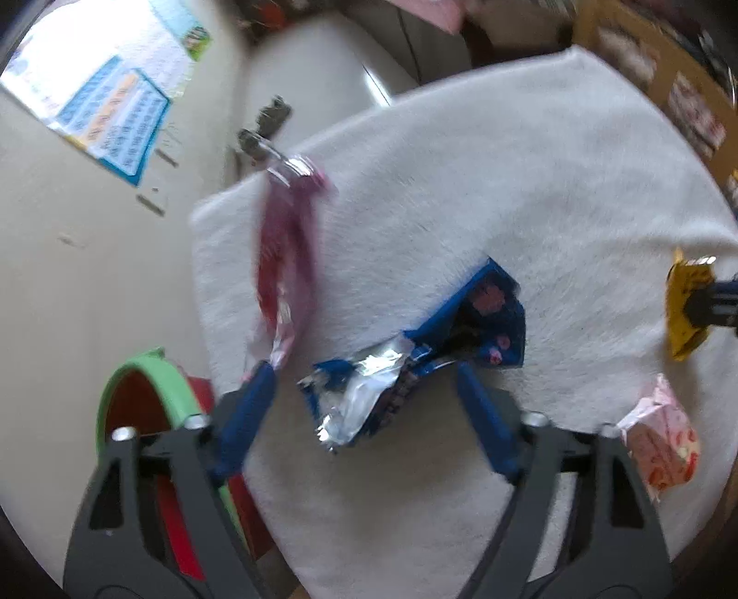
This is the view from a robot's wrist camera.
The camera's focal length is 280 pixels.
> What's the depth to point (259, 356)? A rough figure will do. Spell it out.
One hundred seventy-seven millimetres.
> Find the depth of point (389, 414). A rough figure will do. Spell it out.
One hundred sixteen millimetres.
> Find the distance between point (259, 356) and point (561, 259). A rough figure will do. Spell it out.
Two hundred four millimetres.
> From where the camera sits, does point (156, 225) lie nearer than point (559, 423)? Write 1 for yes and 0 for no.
0
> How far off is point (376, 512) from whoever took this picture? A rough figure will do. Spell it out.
One hundred thirty millimetres.
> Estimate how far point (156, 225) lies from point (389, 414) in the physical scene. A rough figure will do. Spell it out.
Six hundred fifty-two millimetres.
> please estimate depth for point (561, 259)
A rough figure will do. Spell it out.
One hundred forty-four millimetres.
